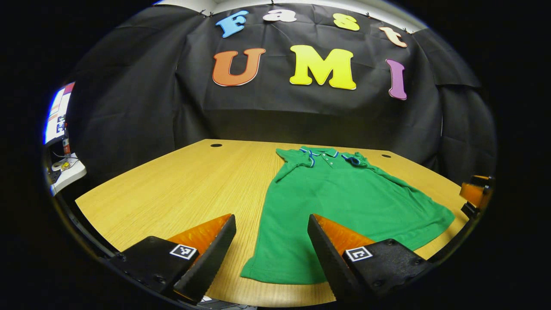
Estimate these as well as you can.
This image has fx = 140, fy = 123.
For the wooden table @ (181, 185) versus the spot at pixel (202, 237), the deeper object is the wooden table @ (181, 185).
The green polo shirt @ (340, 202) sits 22.3 centimetres from the camera.
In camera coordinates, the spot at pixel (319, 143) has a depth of 65.7 centimetres.
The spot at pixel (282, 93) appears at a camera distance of 58.9 centimetres.
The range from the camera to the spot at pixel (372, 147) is 64.4 centimetres.
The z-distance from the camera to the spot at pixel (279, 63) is 54.0 centimetres.
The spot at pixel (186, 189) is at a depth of 23.6 centimetres.
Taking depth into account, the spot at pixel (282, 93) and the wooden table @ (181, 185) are 59.2 centimetres apart.
